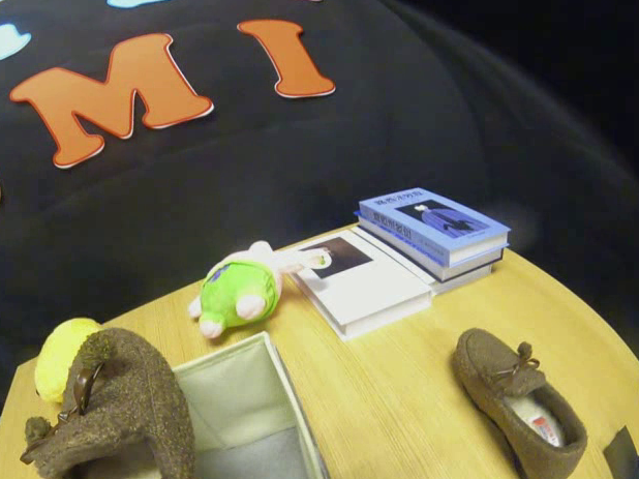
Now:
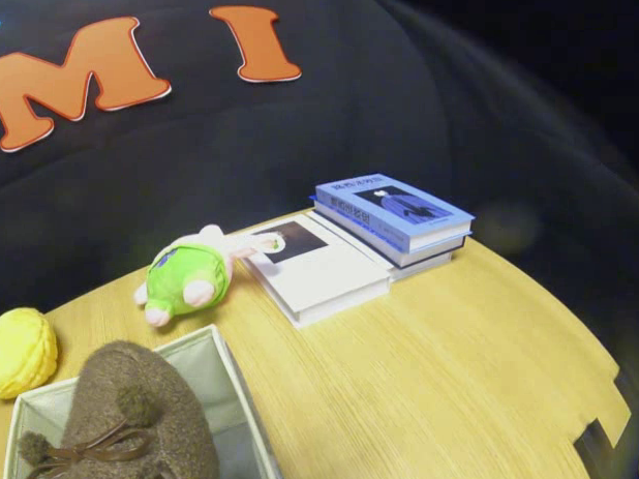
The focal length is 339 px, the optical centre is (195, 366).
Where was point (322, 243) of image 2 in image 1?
[366, 258]
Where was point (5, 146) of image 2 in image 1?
[59, 162]
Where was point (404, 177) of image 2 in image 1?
[442, 191]
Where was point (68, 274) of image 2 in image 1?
[125, 287]
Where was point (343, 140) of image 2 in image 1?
[382, 154]
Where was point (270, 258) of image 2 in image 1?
[317, 273]
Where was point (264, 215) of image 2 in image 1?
[311, 231]
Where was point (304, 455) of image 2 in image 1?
[347, 460]
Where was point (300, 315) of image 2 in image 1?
[346, 327]
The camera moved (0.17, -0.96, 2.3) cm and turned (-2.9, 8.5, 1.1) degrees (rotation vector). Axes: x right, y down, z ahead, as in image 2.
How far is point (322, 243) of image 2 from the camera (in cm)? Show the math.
Match in image 1: (366, 258)
Lens distortion: too large to triangulate
Depth by eye ≈ 49.9 cm
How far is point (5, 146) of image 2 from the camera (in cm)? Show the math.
Match in image 1: (59, 162)
Lens distortion: too large to triangulate
Depth by eye ≈ 44.7 cm
